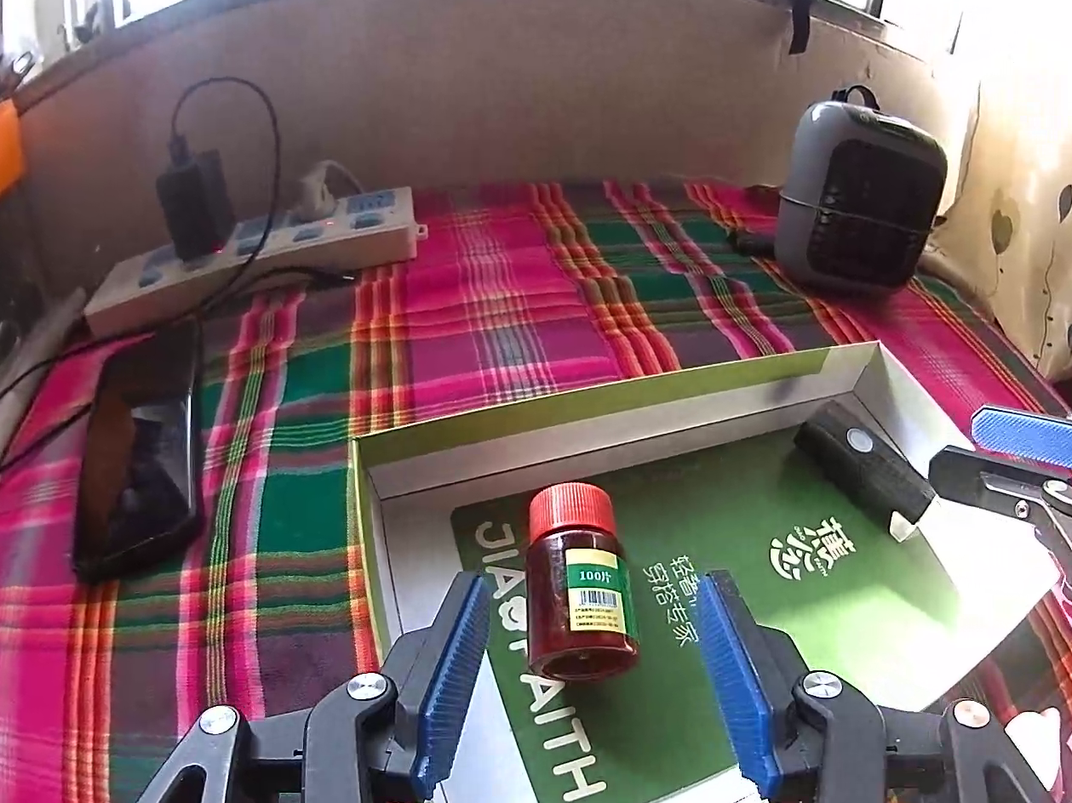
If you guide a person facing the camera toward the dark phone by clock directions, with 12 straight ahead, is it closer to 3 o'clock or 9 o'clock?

3 o'clock

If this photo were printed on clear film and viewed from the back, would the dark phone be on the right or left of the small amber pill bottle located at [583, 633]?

right

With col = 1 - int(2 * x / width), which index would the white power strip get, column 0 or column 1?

column 1

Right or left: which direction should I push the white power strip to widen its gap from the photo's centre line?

left

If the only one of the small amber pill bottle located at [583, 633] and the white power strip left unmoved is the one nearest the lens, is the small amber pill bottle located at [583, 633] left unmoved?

yes

